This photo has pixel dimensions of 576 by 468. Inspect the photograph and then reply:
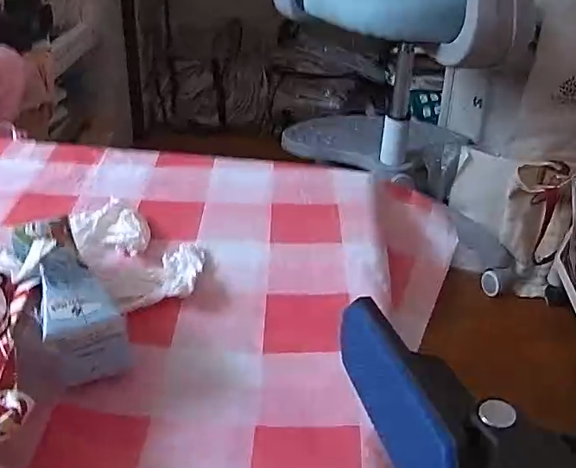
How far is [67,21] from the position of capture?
1.023 m

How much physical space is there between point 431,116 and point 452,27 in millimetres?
774

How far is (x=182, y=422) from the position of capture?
0.270 m

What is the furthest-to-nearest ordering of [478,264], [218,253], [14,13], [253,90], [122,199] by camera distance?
[253,90]
[478,264]
[14,13]
[122,199]
[218,253]

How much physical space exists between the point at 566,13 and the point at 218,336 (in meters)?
0.752

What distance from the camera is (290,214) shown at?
435 millimetres

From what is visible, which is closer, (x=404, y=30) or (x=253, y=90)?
(x=404, y=30)

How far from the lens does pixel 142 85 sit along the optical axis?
1.387m

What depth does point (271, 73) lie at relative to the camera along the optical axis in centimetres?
144.5

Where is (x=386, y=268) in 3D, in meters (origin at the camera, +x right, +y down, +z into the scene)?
(0.073, 0.026, 0.388)

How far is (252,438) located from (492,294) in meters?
0.851

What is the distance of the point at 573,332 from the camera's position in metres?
0.926

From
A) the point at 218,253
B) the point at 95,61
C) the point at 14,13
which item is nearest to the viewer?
the point at 218,253

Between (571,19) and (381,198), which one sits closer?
(381,198)

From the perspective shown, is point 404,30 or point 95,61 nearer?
point 404,30

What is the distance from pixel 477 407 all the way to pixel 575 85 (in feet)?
2.875

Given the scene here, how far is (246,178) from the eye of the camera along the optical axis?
476 millimetres

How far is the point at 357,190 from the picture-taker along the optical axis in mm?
465

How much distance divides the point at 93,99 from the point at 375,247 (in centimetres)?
100.8

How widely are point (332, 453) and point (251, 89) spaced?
1298 millimetres

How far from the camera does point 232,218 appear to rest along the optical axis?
16.79 inches

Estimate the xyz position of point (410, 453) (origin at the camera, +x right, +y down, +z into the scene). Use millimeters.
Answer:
(24, 39, 89)

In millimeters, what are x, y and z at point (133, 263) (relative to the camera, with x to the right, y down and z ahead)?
(-111, 23, 375)
